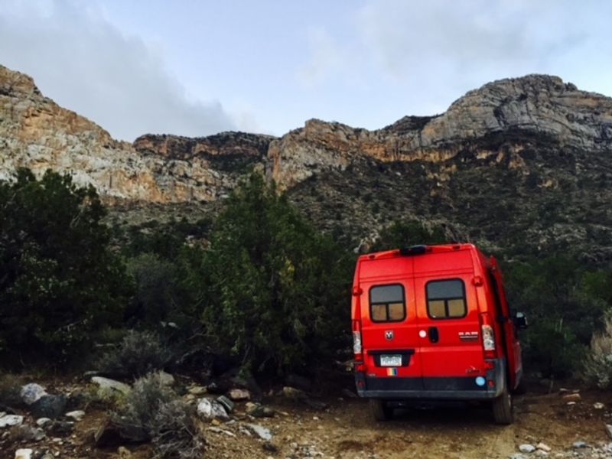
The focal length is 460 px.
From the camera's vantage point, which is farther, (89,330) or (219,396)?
(89,330)

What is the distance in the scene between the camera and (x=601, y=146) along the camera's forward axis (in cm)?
7725

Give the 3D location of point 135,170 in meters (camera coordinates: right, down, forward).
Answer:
(-26.81, -9.18, 71.62)

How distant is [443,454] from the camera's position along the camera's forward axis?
5.62 metres

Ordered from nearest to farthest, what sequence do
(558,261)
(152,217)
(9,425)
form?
(9,425) → (558,261) → (152,217)

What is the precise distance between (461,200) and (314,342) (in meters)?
50.2

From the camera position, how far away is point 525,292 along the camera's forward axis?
53.4 ft

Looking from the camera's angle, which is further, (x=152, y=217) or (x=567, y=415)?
(x=152, y=217)

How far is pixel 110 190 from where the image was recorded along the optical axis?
223 ft

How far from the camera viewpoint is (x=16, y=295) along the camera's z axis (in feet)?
27.5

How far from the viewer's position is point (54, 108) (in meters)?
71.6

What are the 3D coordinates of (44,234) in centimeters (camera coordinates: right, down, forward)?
(-541, 10, 946)

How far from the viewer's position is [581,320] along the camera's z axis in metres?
13.9

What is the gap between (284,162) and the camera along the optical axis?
233ft

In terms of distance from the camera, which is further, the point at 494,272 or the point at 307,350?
the point at 307,350

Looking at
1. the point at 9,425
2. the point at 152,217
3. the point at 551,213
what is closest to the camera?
the point at 9,425

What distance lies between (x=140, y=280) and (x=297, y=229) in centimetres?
612

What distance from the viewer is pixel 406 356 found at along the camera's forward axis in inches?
260

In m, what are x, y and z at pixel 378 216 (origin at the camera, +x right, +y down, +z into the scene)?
(7.53, -1.40, 47.59)

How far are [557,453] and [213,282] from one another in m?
6.60

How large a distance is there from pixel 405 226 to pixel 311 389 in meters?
6.73

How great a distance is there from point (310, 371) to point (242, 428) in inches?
125

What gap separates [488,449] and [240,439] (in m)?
3.12
